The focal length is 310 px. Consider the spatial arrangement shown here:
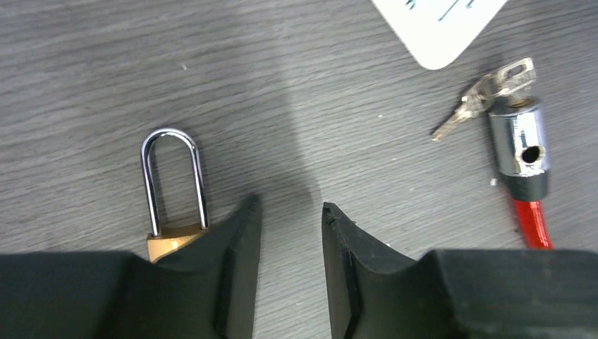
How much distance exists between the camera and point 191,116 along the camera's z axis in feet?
0.44

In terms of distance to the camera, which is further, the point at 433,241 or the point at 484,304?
the point at 433,241

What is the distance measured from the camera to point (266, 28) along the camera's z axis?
0.433 feet

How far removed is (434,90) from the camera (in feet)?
0.54

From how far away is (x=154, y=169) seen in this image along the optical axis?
0.14 metres

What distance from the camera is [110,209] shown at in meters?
0.14

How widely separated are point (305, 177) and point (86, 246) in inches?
4.17

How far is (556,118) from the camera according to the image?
7.63 inches

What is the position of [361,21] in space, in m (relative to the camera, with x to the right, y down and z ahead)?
(0.029, -0.070, 0.143)

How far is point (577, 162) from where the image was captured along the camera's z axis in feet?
0.69

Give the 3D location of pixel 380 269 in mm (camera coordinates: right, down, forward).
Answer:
(18, 22, 66)

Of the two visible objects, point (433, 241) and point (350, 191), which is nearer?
point (350, 191)

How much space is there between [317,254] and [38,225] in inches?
5.17

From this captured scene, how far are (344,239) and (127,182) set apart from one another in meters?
0.10

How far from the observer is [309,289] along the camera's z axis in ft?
0.58

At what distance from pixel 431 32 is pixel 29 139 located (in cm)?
18.6

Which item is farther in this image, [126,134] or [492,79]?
[492,79]

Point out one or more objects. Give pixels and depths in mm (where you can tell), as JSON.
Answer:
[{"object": "cable lock", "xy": [520, 141]}, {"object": "keys", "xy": [486, 92], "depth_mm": 166}, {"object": "brass padlock", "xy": [173, 187], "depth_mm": 140}]
